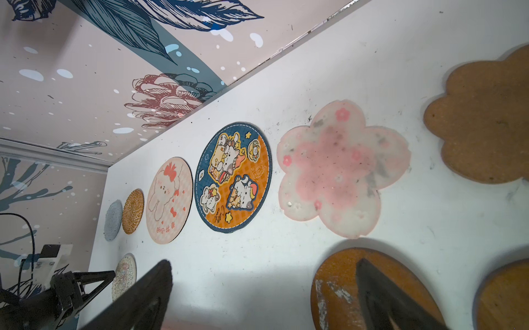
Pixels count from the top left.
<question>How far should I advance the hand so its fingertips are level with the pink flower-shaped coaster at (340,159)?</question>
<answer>Moving straight along its axis, the tool tip reaches the level of the pink flower-shaped coaster at (340,159) after 142 millimeters.</answer>
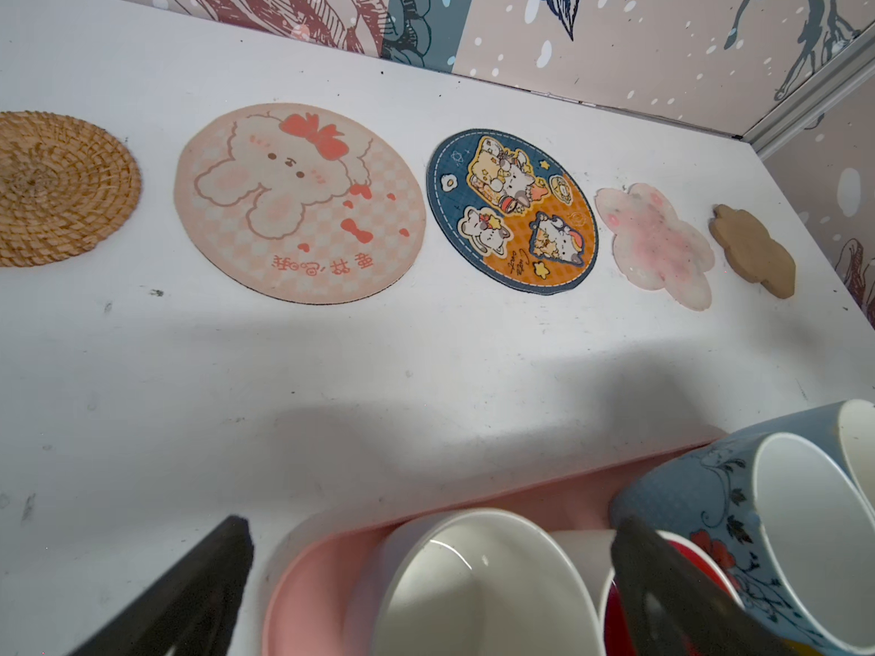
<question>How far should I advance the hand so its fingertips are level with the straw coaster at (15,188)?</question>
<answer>Moving straight along its axis, the tool tip reaches the level of the straw coaster at (15,188) after 163 millimeters.</answer>
